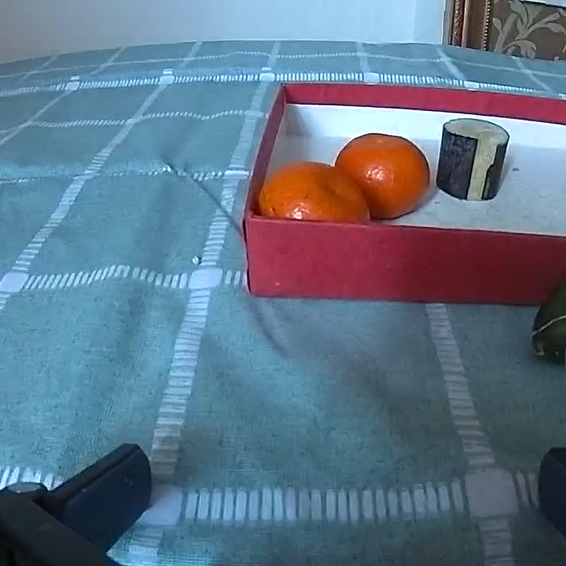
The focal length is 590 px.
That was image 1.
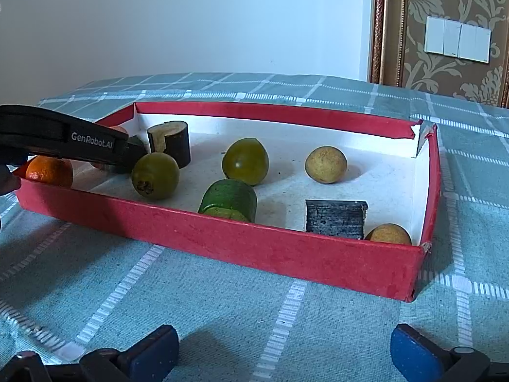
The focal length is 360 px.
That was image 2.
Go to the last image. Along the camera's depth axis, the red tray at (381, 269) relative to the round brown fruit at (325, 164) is closer.
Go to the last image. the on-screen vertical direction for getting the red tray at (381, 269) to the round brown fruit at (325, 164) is up
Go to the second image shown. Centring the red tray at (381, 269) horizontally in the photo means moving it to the left.
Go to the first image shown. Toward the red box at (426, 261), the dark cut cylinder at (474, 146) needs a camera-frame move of 3.3 centimetres left, 6.2 centimetres down and 6.4 centimetres back.
